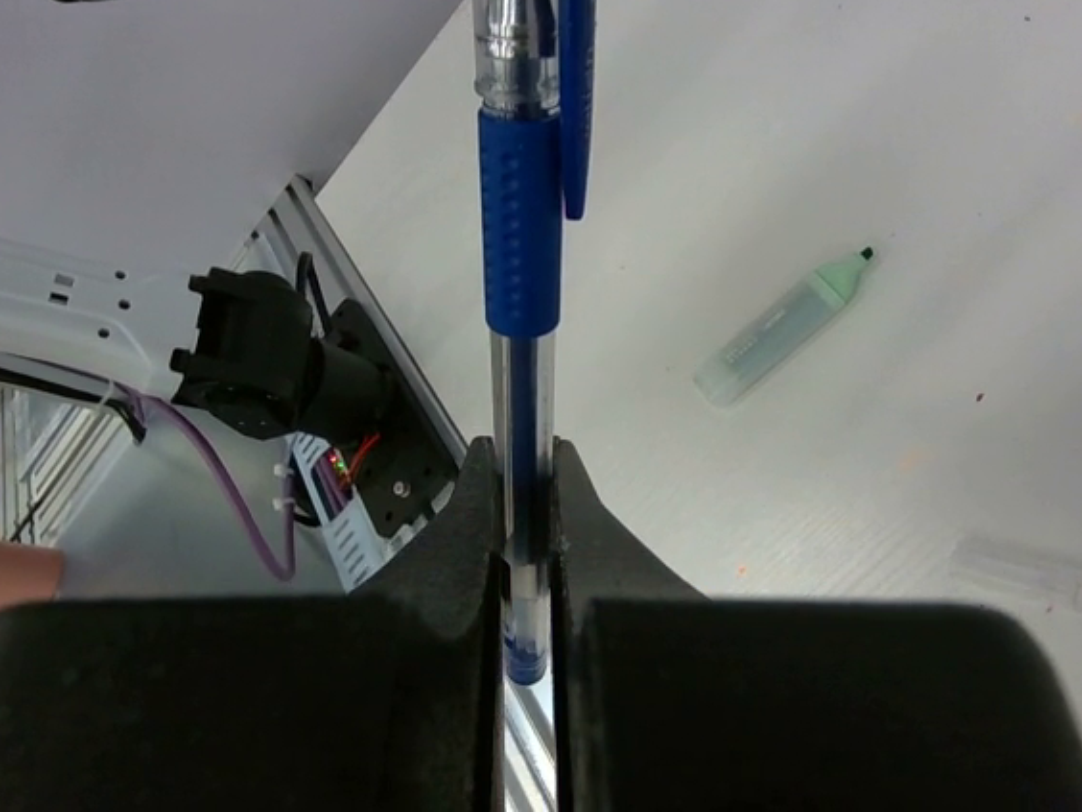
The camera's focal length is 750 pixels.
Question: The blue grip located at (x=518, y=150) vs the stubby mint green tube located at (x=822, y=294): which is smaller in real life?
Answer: The blue grip

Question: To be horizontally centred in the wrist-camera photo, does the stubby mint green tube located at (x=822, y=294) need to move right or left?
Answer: Left

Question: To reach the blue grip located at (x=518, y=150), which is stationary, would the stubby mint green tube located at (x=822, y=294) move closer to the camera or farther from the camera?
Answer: Closer

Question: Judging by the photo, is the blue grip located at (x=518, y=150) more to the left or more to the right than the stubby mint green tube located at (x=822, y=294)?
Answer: Left

